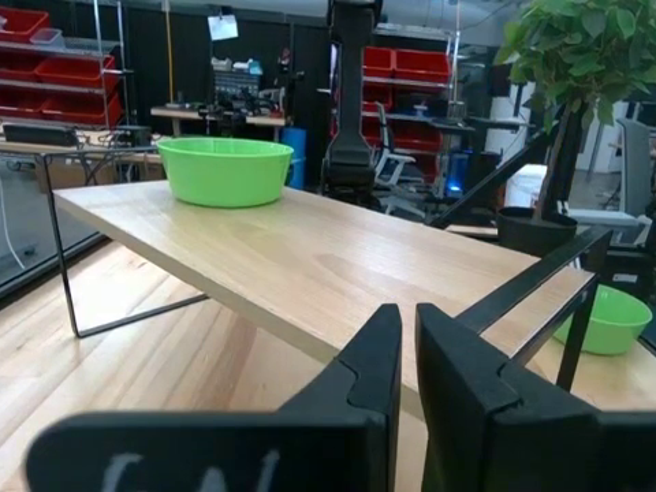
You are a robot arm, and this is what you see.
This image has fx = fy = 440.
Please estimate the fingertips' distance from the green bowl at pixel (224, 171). 29.6 centimetres
